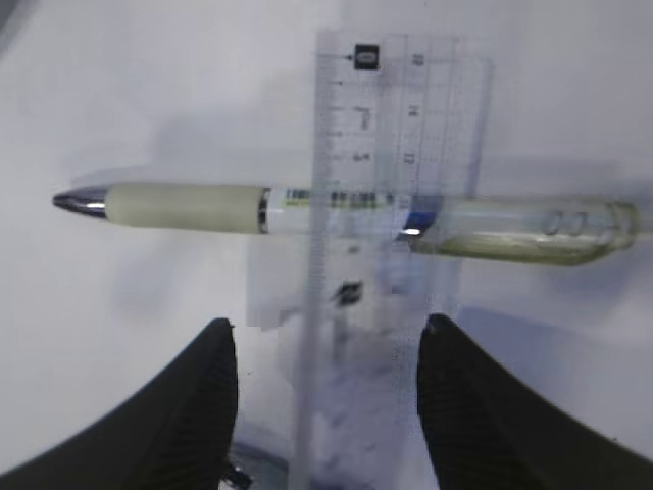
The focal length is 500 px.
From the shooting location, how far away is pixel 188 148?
12.7 centimetres

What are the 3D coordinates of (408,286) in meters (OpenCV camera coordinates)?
(0.021, 0.016, 0.129)

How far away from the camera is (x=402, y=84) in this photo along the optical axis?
0.118m

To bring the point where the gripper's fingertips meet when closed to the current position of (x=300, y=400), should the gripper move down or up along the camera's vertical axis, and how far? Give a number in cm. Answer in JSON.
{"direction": "down", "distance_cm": 2.4}

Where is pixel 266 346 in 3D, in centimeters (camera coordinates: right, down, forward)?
(-1.7, 3.4, 13.9)

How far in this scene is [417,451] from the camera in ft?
0.464

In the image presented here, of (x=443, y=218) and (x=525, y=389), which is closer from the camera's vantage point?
(x=525, y=389)

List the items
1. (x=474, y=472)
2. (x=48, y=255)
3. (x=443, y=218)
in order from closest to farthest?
(x=474, y=472)
(x=443, y=218)
(x=48, y=255)

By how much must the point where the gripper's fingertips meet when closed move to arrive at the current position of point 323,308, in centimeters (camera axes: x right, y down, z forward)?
(0.0, -0.3, 1.2)

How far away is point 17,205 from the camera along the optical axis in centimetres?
13.7

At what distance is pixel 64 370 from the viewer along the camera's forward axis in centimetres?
14.8

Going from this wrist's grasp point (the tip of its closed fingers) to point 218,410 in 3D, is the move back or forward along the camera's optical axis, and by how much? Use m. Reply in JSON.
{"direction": "back", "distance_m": 0.019}

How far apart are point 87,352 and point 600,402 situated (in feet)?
0.465

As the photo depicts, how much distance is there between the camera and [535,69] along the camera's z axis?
114 mm

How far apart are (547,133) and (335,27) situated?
0.180 feet

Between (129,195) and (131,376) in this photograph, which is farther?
(131,376)

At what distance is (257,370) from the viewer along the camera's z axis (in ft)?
0.462

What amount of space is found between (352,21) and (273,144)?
34 millimetres

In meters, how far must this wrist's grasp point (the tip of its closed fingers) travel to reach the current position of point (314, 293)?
0.013

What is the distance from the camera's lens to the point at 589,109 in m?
0.115

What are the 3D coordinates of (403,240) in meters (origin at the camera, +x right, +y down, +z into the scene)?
(0.018, 0.004, 0.119)

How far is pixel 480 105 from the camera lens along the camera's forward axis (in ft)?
0.383

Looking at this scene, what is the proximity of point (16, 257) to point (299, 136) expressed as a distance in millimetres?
87

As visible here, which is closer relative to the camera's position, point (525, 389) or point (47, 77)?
point (525, 389)

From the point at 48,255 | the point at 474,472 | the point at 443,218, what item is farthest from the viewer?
the point at 48,255

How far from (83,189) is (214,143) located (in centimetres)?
3.5
